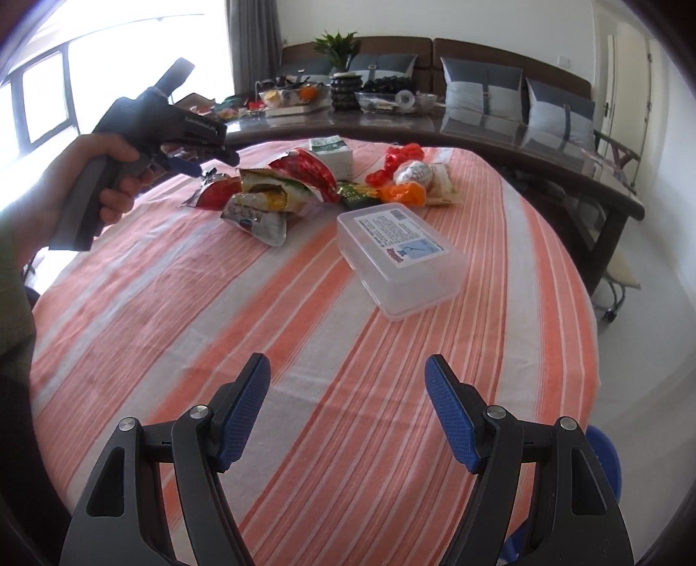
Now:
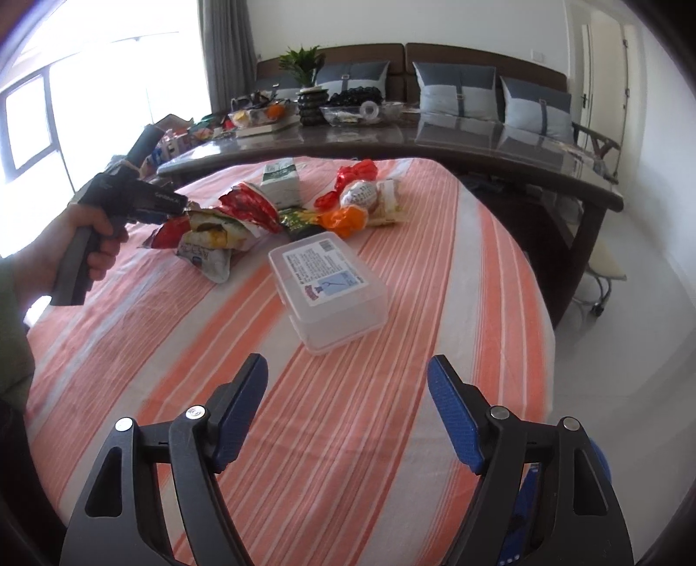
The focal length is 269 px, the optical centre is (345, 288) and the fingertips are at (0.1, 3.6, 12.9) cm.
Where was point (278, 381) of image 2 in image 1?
[354, 347]
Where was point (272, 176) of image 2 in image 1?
[323, 149]
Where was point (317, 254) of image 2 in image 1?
[390, 221]
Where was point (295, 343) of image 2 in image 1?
[368, 308]
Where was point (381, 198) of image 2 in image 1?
[435, 179]
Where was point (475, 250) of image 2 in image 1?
[525, 235]
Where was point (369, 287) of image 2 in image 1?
[449, 255]
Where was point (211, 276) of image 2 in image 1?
[264, 239]
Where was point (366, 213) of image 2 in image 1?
[424, 192]
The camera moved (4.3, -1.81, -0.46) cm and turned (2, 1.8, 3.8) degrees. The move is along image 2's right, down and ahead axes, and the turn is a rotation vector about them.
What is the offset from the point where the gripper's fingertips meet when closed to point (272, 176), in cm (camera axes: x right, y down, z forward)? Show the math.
Match in image 1: (323, 149)
Lens distortion: too large to triangulate
Depth: about 30.5 cm
Right of the camera: about -9.0 cm
Down from the camera: about -13.8 cm
From the fingertips = (right, down, depth) - fingertips = (-9.0, -13.8, 30.5) - (0.1, 3.6, 12.9) = (-9.1, -17.4, 17.6) cm
Between the fingers? no
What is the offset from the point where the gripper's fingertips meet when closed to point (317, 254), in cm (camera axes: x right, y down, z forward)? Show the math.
Match in image 1: (390, 221)
Lens distortion: small
Corrected for the turn = (390, 221) rotated by (-2, -1.8, -3.8) degrees = (377, 229)
Disparity in x = 377 - 317 = 60 px
Pixels from centre = 377 - 345 = 32 px
Depth = (focal length * move right - pixels from centre * move ahead) / disparity = (269 * 4.3 - 32 * (-0.46)) / 60 = (1156.7 - (-14.72)) / 60 = 1171.42 / 60 = 19.5 cm
Right of the camera = (x - centre x) * depth / focal length = (317 - 345) * 19.5 / 269 = -2.0 cm
Down from the camera = (y - centre y) * depth / focal length = (254 - 288) * 19.5 / 269 = -2.5 cm
From the fingertips = (right, down, depth) - fingertips = (-2.0, -2.5, 19.5) - (0.1, 3.6, 12.9) = (-2.1, -6.1, 6.6) cm
Between the fingers? no
